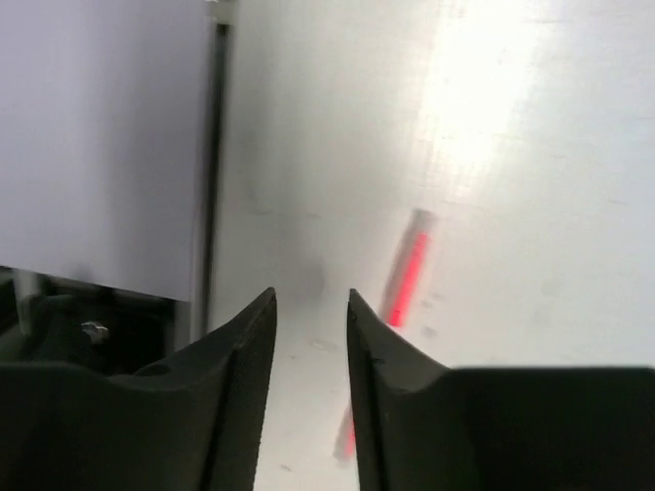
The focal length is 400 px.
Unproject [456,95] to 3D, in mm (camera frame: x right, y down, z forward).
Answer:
(48, -59, 150)

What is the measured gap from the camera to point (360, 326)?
0.352 feet

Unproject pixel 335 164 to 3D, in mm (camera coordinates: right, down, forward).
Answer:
(3, -35, 163)

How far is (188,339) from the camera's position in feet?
0.639

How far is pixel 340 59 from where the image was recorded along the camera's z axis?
0.147 m

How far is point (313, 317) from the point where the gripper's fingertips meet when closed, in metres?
0.045

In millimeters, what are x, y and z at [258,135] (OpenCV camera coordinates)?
(-28, -46, 160)

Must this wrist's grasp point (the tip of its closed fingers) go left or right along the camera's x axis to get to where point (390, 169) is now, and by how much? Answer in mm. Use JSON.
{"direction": "right", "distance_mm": 32}

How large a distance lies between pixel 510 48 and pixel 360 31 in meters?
0.054

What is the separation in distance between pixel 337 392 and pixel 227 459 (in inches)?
5.21

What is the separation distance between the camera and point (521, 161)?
15.8cm

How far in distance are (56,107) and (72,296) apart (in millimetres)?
87

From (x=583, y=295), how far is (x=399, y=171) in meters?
0.103

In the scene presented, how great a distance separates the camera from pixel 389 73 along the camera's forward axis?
14.8cm

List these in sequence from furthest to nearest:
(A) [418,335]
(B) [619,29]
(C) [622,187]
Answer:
(A) [418,335], (C) [622,187], (B) [619,29]

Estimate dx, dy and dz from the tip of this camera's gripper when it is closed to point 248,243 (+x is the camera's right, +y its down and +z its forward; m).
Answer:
(-0.029, -0.020, 0.029)

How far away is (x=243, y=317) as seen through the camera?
0.113 m

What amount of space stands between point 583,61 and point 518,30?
27mm

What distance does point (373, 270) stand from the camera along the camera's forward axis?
18.0 centimetres

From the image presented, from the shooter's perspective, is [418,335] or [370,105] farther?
[418,335]

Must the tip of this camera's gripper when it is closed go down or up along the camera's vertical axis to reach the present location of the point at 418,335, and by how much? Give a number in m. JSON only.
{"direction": "down", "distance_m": 0.023}

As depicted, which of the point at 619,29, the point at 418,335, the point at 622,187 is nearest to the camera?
the point at 619,29

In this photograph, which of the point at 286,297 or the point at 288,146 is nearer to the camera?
the point at 288,146

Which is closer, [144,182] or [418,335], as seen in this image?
[144,182]

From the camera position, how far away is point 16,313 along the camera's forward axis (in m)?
0.202

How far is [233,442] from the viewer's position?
89 mm

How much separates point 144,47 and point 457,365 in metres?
0.194
